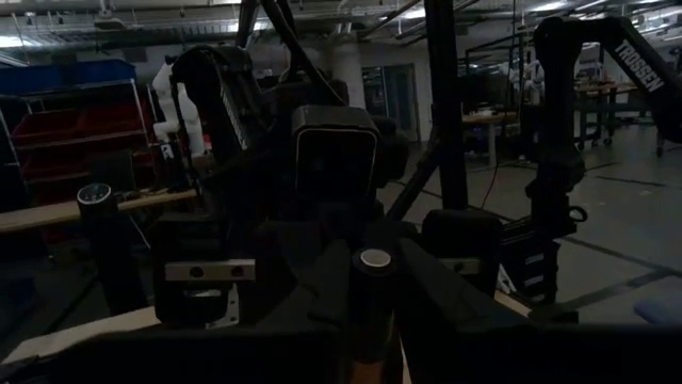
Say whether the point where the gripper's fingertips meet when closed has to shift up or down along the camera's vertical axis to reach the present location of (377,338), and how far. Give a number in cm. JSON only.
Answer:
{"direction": "down", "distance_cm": 2.1}

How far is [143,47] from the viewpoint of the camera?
14.776 feet

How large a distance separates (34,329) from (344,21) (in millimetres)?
4951

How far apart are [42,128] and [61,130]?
0.564 ft

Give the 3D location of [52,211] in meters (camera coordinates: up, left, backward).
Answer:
(-0.118, 2.095, -2.458)

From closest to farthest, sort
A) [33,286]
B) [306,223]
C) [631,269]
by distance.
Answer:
[306,223], [631,269], [33,286]

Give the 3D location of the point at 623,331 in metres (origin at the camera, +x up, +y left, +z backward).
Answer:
(-0.014, -0.029, -0.035)

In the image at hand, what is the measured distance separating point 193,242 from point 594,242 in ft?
9.92

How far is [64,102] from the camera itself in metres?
3.42

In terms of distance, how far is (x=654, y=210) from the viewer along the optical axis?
9.480ft

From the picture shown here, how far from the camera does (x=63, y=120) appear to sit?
3.35 m

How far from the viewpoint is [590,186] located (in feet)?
12.22

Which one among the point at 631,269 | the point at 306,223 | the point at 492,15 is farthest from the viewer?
the point at 492,15

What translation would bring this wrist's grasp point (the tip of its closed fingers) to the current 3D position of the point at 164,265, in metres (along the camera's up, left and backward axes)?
(-0.018, 0.105, -0.073)

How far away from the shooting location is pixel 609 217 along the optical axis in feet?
9.51

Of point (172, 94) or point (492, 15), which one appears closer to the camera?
point (172, 94)

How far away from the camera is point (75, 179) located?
3.34 meters

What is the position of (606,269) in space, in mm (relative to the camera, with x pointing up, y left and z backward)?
(-464, -1654, -2142)

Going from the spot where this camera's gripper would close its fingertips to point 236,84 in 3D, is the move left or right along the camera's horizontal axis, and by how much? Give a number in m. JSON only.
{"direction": "left", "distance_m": 0.130}

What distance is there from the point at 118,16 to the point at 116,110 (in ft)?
5.45

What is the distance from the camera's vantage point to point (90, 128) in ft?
11.12

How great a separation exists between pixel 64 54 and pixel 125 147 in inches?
76.30

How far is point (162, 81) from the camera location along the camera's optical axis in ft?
7.88

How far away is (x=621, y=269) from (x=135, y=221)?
11.214ft

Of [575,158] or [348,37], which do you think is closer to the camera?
[575,158]

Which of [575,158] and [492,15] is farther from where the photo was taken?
[492,15]

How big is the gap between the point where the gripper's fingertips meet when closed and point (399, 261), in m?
0.02
